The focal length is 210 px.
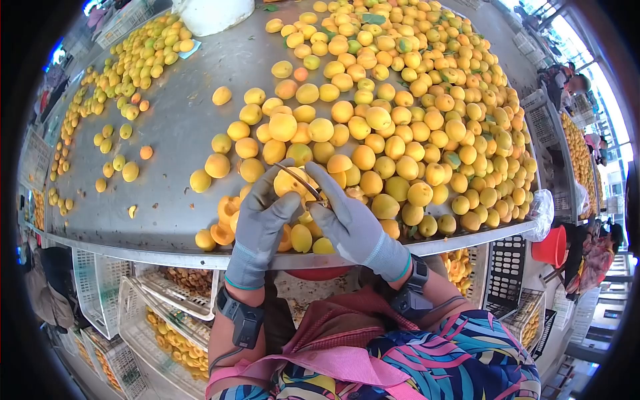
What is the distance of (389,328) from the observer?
33.3cm

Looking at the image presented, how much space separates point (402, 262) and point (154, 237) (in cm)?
50.1

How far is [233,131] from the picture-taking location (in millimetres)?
345

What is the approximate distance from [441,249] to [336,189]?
0.860ft

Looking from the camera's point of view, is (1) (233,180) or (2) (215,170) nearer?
(2) (215,170)

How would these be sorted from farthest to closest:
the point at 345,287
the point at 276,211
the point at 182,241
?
the point at 345,287 > the point at 182,241 > the point at 276,211

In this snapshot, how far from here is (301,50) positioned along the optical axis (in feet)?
1.28

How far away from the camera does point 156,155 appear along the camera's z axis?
0.35m

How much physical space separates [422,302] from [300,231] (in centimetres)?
21.2

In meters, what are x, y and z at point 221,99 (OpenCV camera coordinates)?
(-0.233, -0.234, 0.355)

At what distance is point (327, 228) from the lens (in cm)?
24.0

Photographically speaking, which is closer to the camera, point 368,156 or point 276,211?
point 276,211

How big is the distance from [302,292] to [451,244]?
583 millimetres

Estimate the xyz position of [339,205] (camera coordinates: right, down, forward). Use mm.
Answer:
(12, -2, 242)

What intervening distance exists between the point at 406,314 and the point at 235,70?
0.61 metres

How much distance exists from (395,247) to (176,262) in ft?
1.25

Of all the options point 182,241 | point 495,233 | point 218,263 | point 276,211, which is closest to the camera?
point 276,211

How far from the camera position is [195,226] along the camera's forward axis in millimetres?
352

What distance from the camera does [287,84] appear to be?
365 millimetres

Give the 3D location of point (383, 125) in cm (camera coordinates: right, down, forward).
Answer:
(10.2, -15.4, 35.4)

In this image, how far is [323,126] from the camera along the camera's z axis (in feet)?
1.10

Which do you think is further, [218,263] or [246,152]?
[246,152]

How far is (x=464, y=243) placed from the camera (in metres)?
0.37
